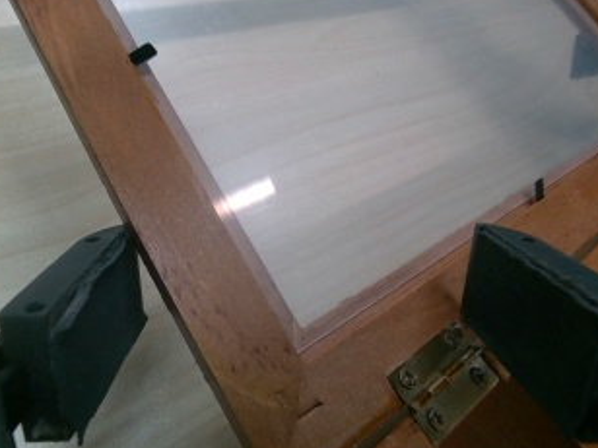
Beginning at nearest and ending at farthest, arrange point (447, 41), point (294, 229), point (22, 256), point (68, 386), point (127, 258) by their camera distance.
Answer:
point (68, 386) → point (127, 258) → point (22, 256) → point (294, 229) → point (447, 41)

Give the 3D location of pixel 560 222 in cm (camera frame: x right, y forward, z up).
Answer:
(7.9, 13.5, 0.1)

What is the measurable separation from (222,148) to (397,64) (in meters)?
0.129

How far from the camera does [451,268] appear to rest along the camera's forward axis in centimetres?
10.3

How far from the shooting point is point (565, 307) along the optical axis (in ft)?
0.232

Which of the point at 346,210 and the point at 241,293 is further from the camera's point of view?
the point at 346,210

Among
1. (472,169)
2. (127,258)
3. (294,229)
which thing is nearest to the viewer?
(127,258)

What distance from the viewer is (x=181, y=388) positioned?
0.120 meters

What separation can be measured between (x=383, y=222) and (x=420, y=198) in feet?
0.088

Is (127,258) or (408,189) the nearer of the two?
(127,258)

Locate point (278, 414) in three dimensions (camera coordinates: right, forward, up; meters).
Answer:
(-0.004, 0.072, -0.032)

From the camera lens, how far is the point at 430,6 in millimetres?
294

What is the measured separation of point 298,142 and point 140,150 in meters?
0.107

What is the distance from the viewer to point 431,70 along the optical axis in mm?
254

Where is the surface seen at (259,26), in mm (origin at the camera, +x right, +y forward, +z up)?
(-21, 217, 103)

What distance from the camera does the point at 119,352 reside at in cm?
7.9

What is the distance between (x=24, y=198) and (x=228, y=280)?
0.091 meters

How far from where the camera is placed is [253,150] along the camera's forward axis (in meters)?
0.175

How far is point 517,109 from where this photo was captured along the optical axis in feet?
0.873

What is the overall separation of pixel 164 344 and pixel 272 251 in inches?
2.00

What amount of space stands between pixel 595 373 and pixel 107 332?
0.257ft

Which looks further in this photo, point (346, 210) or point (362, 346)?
point (346, 210)

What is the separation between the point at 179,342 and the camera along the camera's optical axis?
12.7 cm
